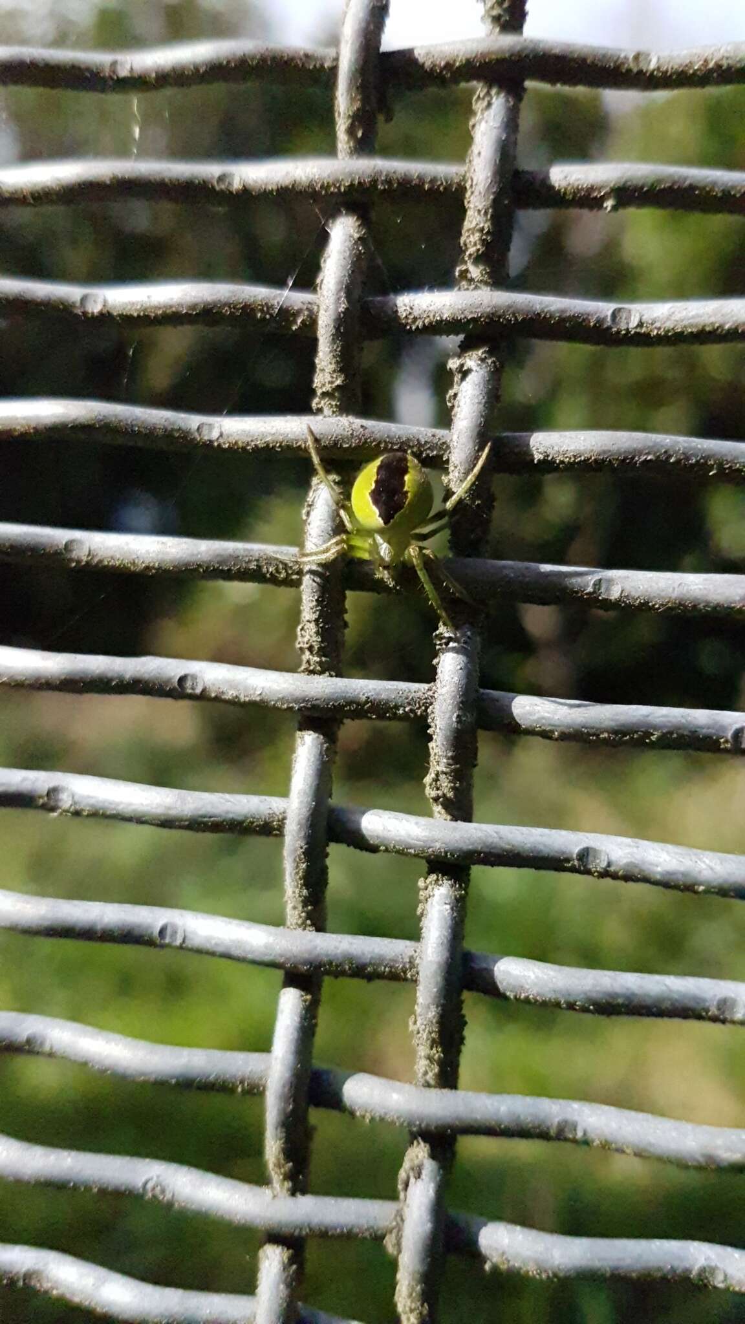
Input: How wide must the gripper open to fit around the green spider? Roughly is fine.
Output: 13mm
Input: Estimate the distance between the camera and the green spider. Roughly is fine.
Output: Approximately 71mm.
